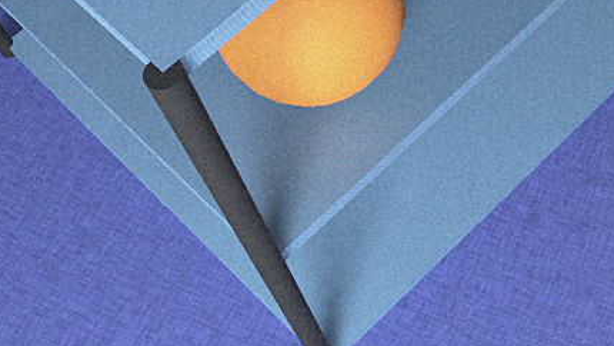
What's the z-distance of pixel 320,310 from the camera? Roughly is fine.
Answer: Depth: 20 inches.
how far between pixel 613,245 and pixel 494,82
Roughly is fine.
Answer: Around 5 inches.
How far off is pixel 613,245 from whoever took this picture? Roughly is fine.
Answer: Maybe 20 inches.
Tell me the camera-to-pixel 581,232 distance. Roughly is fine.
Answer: 20 inches from the camera.
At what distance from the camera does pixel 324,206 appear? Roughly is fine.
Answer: It's about 15 inches away.
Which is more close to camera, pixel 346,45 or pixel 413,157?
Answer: Pixel 346,45 is closest.
